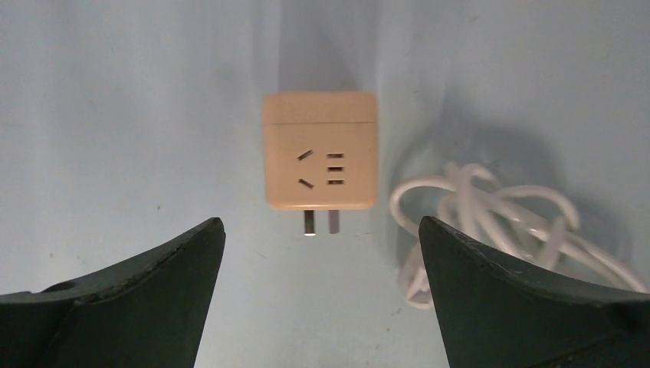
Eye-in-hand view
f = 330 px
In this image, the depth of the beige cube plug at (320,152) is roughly 16 cm.
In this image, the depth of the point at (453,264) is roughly 11 cm.
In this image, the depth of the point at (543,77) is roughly 20 cm.
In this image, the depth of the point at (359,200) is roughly 16 cm.
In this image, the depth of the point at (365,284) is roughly 23 cm.
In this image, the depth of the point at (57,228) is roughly 23 cm.
